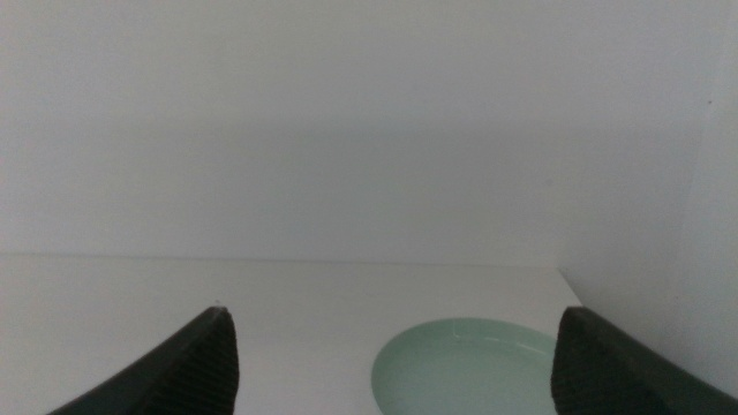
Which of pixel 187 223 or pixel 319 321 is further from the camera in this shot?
pixel 187 223

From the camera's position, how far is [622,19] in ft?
1.815

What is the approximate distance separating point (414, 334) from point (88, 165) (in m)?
0.449

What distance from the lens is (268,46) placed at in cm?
58.5

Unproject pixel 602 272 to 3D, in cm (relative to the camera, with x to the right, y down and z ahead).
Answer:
(30.0, 7.8, 65.2)

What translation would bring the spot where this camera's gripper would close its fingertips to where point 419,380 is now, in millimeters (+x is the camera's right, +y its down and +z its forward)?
(42, 112, 322)

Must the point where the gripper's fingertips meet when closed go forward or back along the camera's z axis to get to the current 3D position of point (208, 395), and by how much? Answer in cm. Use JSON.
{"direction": "back", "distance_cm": 1.9}

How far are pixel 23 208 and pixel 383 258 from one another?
0.464 m

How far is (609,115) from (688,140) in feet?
0.313

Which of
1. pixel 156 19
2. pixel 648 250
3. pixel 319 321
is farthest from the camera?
pixel 648 250

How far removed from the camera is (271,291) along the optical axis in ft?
1.964

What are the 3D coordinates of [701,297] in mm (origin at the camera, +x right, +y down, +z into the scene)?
(384, 99, 589)

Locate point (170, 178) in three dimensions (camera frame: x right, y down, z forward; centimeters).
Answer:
(-23.6, -4.0, 64.6)

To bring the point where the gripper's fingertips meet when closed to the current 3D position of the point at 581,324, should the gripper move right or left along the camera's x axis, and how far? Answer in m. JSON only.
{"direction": "right", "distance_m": 0.037}

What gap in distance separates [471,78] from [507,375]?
1.043 ft

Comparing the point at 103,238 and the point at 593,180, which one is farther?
the point at 103,238

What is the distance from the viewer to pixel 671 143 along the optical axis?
1.948 ft

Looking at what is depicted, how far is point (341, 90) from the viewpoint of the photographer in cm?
59.7

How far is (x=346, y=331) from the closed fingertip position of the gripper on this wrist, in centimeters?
40.8

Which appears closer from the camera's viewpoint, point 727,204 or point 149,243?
point 727,204

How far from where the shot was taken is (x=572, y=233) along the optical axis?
2.092 ft

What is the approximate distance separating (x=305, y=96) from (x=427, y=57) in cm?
14.5

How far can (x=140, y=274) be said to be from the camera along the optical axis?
63.3 centimetres

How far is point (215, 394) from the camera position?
103mm

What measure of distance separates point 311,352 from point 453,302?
0.177 m

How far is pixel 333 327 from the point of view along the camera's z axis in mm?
524

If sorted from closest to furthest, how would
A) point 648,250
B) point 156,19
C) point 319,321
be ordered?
point 319,321 → point 156,19 → point 648,250
